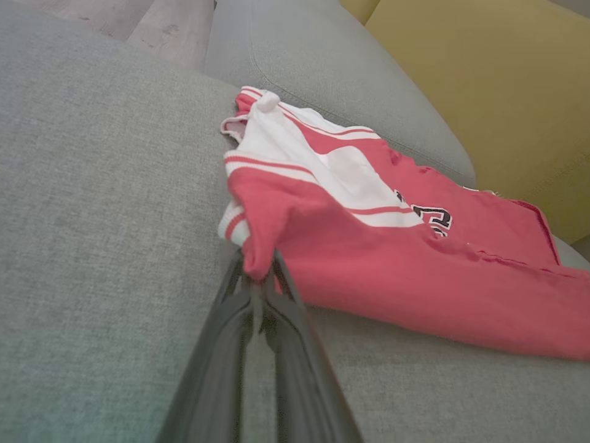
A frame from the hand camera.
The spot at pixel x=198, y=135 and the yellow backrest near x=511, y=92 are 792 mm apart.
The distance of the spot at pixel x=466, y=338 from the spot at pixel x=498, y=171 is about 637 mm.
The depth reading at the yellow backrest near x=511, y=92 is 722 mm.
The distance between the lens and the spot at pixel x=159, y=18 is 1193 mm.
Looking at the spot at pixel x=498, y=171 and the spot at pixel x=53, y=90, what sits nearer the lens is the spot at pixel x=53, y=90.
